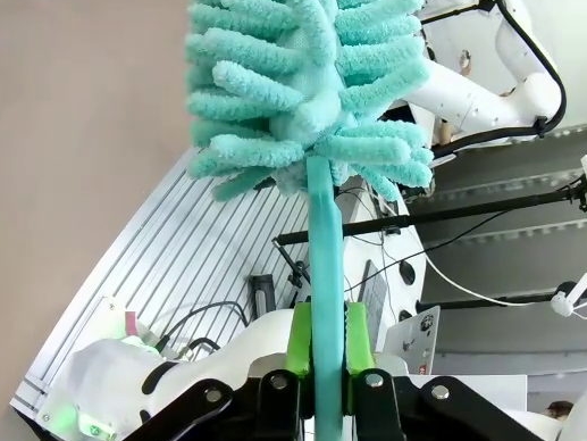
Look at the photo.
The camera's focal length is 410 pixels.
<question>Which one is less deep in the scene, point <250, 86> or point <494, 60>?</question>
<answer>point <250, 86></answer>
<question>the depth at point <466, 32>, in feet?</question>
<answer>10.2</answer>
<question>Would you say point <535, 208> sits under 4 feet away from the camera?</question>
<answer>no</answer>
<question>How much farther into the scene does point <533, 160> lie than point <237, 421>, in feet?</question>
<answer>11.2</answer>
